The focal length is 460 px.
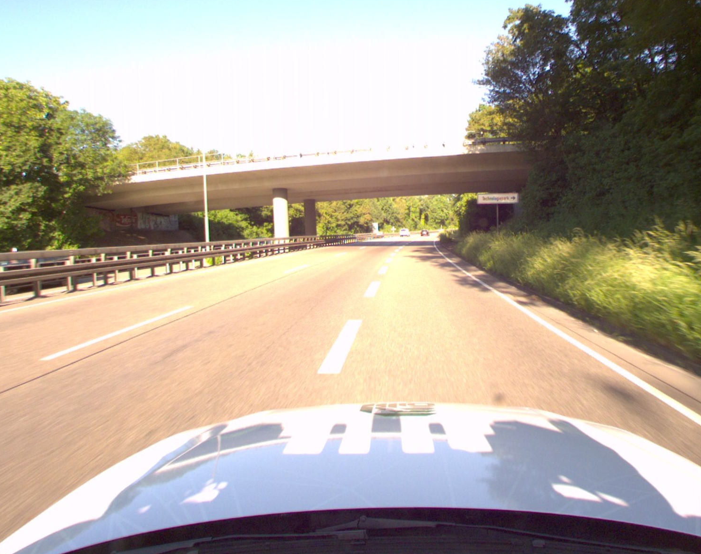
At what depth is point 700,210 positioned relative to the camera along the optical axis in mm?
10860

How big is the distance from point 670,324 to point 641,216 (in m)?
9.21

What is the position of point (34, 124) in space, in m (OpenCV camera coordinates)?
(-22.59, -10.96, 34.34)

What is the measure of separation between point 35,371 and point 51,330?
270 cm

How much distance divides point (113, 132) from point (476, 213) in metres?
34.7

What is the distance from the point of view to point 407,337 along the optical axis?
264 inches

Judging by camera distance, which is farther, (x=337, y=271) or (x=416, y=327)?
(x=337, y=271)

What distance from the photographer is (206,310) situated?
950 cm

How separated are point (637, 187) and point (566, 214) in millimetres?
5335

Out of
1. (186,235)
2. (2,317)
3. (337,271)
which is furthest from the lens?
(186,235)

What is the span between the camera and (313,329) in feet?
24.5

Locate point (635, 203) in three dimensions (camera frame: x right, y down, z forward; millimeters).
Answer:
(8997, -2270, 13481)

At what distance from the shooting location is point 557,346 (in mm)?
5875

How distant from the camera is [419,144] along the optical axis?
31.2 m

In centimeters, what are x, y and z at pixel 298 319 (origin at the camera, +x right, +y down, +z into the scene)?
(-87, 71, 827)

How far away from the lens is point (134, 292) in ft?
41.4

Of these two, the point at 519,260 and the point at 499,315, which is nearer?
the point at 499,315

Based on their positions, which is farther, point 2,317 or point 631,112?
point 631,112

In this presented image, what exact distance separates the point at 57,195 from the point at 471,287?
34493 millimetres

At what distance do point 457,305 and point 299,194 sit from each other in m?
38.1

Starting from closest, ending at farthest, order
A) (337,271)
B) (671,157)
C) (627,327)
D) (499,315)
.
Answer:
(627,327)
(499,315)
(671,157)
(337,271)

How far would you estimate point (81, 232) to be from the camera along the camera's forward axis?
39.8 metres

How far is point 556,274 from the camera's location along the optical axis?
961 centimetres
